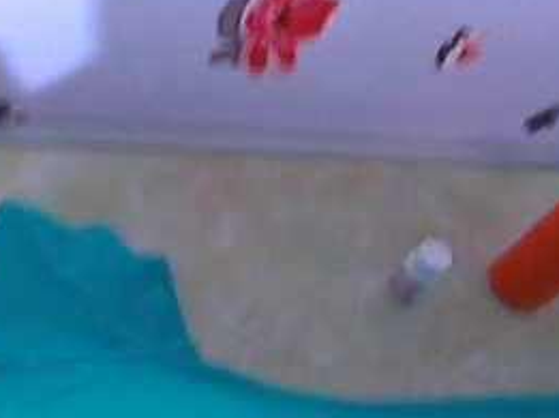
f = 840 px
(1) Estimate how far from the lens point 159,185 is. (in mm)
Solution: 654 millimetres.
(2) Distance of point 213,196 from the lens, in mm?
Solution: 666 millimetres.
(3) what is distance between point 431,136 and point 116,260
(in mm)
Solution: 332 millimetres.
(4) Which is at less depth: point 116,260 or point 393,226?
Solution: Point 116,260.
(5) From where this photo was taken, how far away is point 431,136, in mm?
Solution: 787 millimetres.
(6) Of the two, point 393,322 and point 489,116, which one is farther back?
Solution: Point 489,116.
(7) Distance from point 213,196 to point 159,185, in mm?
Solution: 43 millimetres.
(8) how far apart point 489,116 and point 393,322
(in mm)
Solution: 231 millimetres.
